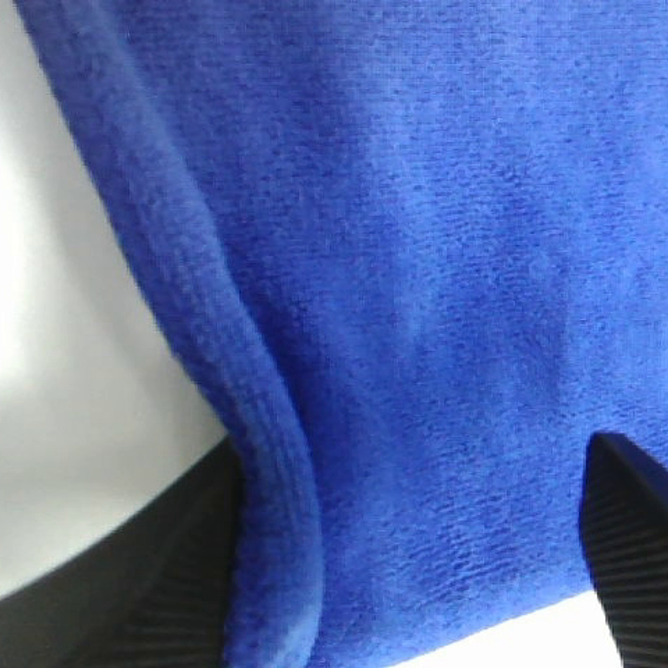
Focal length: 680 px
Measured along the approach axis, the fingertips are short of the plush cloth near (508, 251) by 3 centimetres.
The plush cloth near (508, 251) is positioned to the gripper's right.
